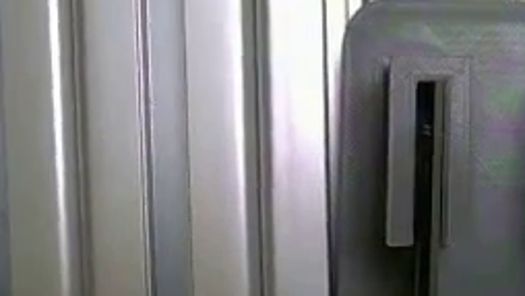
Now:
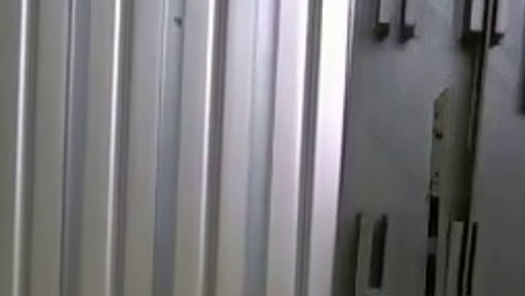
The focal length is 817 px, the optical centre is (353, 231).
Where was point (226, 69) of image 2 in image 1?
out of view
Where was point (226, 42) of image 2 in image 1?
[94, 261]
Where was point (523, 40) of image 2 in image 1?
out of view
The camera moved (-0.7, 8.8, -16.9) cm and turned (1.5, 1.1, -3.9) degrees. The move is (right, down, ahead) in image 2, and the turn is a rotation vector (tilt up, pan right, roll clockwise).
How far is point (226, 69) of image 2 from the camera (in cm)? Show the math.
Same point in image 1: out of view, so can't triangulate
Depth ≈ 34.8 cm
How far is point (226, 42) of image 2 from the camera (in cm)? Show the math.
Same point in image 1: (94, 261)
Lens distortion: small
With the camera's turn undone = (94, 261) rotated by (-1.5, -1.1, 3.9) degrees = (74, 264)
Shift in y = 264 - 42 = 222 px
Pixels from centre = 264 - 231 = 33 px
Depth = (focal length * move down - pixels from centre * move ahead) / shift = (817 * 8.8 - 33 * (-16.9)) / 222 = (7189.6 - (-557.7)) / 222 = 7747.3 / 222 = 34.9 cm
